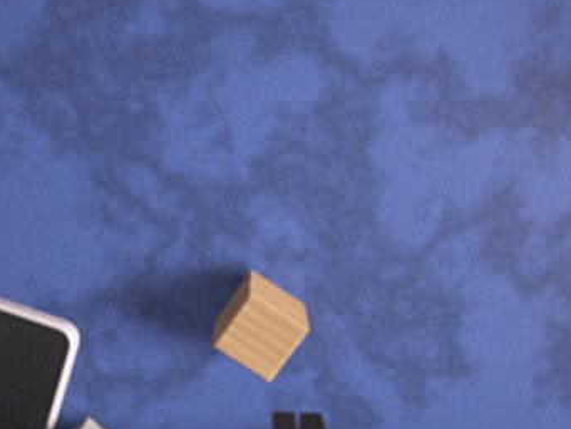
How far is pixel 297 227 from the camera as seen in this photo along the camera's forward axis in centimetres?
24.4

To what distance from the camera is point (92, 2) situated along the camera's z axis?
0.219 meters

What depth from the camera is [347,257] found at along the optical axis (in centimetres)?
24.9

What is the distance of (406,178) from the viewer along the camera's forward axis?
0.242 metres

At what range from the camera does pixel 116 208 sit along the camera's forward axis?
239 mm

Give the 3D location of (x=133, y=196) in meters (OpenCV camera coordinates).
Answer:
(-0.075, -0.009, 0.238)

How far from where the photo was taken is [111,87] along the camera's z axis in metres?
0.227

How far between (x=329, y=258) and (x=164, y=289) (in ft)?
0.274

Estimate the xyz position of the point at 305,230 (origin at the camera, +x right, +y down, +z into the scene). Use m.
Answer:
(0.009, 0.008, 0.245)

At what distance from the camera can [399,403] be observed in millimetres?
266

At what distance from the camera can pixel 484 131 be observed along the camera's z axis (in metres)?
0.239

